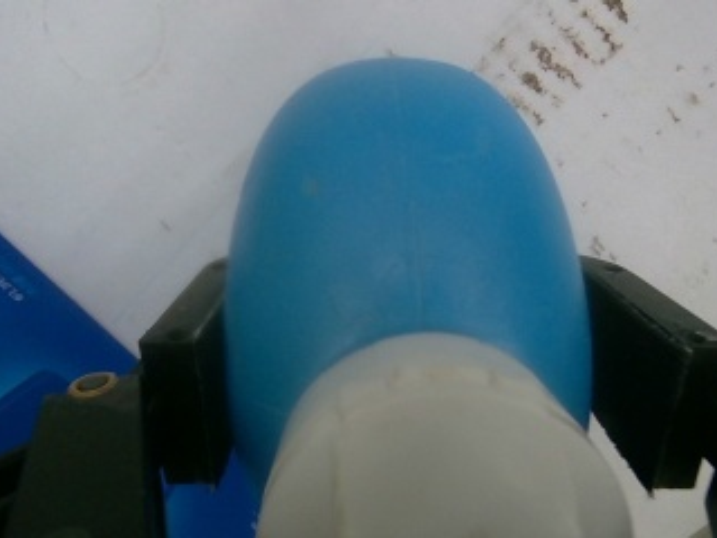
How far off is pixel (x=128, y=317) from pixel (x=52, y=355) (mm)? 41 mm
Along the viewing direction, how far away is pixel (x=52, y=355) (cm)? 19.3 cm
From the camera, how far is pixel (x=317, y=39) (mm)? 206 mm
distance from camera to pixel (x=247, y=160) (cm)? 21.6 cm
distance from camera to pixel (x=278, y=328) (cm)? 6.0 cm
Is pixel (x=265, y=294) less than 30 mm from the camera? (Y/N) N
